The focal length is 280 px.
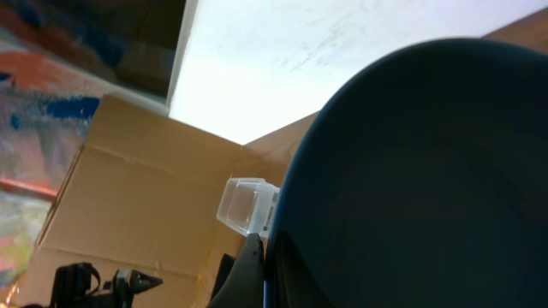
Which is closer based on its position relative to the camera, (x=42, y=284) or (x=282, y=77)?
(x=282, y=77)

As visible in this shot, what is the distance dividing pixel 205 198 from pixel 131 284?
58.0cm

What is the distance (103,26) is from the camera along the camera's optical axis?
920 mm

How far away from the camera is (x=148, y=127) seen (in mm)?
1149

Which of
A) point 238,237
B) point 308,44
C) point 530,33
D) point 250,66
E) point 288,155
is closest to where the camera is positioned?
point 530,33

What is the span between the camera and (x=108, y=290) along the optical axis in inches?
25.60

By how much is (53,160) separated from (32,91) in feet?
0.875

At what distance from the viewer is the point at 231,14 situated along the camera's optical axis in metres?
0.463

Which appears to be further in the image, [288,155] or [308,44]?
[288,155]

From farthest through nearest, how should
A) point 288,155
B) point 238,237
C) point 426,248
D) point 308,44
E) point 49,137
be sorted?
point 49,137, point 238,237, point 288,155, point 308,44, point 426,248

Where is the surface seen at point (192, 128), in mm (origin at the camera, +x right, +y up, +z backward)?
(-347, 105, -1216)

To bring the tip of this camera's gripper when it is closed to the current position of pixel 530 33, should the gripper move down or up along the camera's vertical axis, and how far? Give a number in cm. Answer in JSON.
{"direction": "up", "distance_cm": 16.8}

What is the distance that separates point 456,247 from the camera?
138 millimetres

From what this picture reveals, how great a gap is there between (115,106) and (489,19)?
3.875 ft

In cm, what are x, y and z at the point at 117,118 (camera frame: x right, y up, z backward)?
(-61.6, 13.7, -110.8)

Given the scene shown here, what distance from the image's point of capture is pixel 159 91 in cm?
109.2

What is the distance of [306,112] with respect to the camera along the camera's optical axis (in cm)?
75.0

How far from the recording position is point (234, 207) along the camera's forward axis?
0.895 m

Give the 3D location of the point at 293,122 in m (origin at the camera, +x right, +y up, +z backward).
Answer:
(0.066, 0.091, -0.846)

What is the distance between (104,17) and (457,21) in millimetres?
999

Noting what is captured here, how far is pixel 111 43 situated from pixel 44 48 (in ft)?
0.930

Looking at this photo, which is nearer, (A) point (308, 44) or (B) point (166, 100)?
(A) point (308, 44)

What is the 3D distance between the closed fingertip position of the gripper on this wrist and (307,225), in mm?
29

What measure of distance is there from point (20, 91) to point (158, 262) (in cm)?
81.6

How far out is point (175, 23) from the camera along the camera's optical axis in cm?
73.5

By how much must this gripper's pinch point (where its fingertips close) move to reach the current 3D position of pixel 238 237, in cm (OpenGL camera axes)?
(-10.9, -24.5, -82.3)

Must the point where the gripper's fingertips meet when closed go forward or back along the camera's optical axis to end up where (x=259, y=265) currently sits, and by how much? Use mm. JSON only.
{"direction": "back", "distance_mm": 24}
